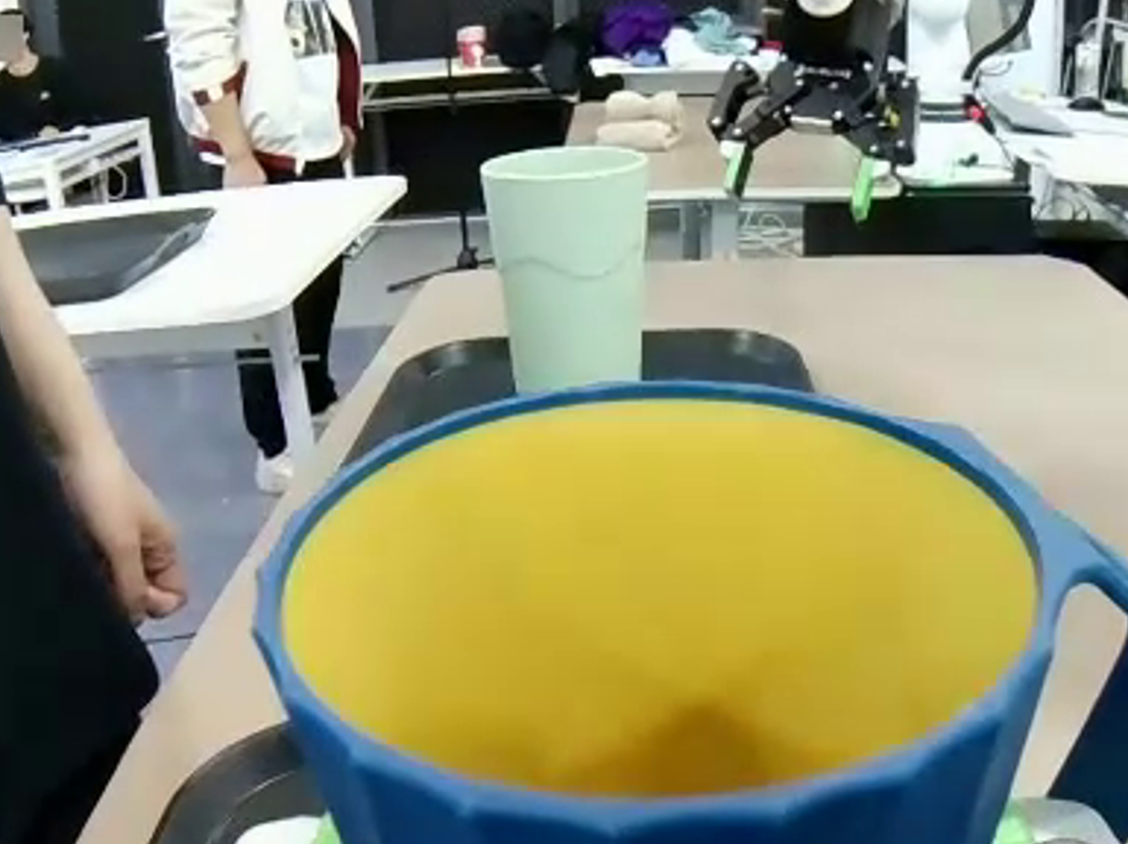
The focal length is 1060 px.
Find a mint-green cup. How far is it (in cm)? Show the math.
Pixel: (566, 209)
Edge pixels: (501, 276), (643, 256)
Span in the image = √((643 - 501)² + (276 - 256)²) = 143 px
True span ≈ 7.4 cm
Distance = focal length × true span / span in the image = 1060 × 7.4 / 143 = 54.9 cm
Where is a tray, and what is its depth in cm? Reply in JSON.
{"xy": [449, 379], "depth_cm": 69.1}
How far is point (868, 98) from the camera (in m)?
0.72
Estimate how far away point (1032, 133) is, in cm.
212.0
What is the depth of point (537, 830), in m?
0.07
